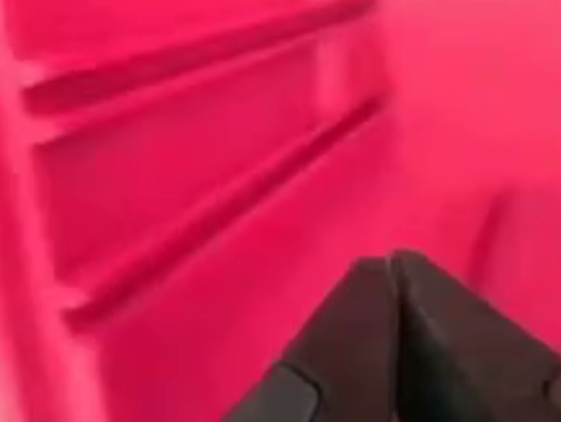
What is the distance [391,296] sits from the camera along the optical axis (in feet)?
0.296

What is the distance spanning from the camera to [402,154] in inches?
11.12

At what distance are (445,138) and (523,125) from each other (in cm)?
2.6

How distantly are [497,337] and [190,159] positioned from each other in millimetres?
103

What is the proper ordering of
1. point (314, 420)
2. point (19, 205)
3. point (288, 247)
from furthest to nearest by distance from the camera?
point (288, 247), point (19, 205), point (314, 420)

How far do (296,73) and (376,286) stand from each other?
0.135 meters

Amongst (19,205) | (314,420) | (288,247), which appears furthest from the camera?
(288,247)

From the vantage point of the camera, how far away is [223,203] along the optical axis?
7.13 inches

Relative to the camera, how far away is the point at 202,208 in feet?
0.569

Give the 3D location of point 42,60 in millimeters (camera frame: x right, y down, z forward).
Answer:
(-37, -24, 129)

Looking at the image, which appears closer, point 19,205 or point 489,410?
point 489,410

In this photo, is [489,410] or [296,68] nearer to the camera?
[489,410]

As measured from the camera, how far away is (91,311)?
140 millimetres

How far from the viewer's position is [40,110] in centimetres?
13.1

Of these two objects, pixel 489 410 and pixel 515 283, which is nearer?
pixel 489 410

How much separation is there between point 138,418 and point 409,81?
0.167 metres

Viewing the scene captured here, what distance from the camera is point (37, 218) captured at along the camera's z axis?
13.0 cm

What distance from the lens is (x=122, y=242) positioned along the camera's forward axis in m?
0.150

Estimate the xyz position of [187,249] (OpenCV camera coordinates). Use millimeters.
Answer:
(-18, 7, 169)

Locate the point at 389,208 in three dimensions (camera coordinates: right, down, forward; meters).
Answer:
(0.036, -0.001, 0.270)

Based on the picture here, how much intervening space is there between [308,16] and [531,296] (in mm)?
96

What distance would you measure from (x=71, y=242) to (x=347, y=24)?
0.466ft

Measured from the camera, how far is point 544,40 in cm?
25.9
